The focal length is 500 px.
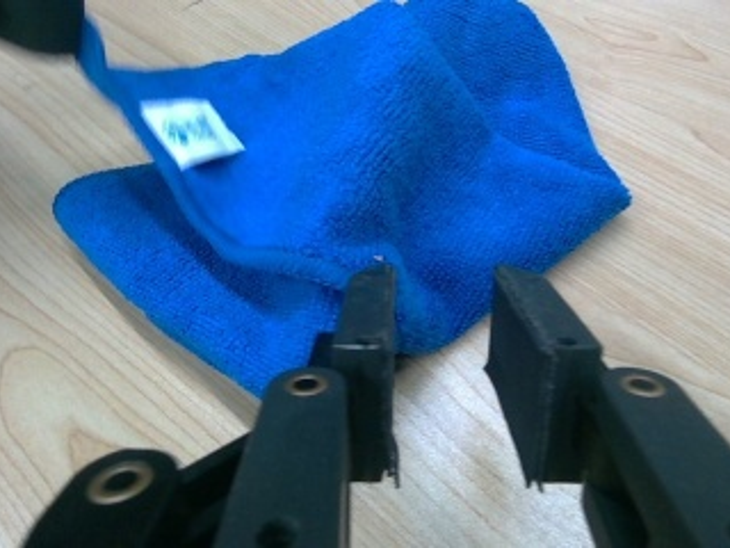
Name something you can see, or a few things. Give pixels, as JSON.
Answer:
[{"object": "small white label", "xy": [190, 135]}]

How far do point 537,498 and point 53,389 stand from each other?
0.148 metres

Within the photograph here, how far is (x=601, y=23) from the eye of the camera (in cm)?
23.7

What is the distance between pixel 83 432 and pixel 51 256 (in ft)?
0.250

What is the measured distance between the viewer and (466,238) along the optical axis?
159mm

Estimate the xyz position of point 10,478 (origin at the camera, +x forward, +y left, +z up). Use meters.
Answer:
(0.147, 0.100, -0.058)

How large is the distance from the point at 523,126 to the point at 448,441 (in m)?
0.120

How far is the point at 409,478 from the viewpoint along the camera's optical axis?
132mm

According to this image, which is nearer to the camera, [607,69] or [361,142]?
[361,142]

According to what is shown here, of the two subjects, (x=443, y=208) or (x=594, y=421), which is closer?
(x=594, y=421)

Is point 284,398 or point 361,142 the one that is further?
point 361,142

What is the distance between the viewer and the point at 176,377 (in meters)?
0.158

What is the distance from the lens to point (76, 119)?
242mm

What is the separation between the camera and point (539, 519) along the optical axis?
0.122 meters

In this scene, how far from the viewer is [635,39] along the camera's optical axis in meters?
0.227

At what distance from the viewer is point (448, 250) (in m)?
0.158

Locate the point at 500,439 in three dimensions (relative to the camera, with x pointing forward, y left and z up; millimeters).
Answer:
(134, -37, -46)

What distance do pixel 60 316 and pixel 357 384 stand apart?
0.480ft
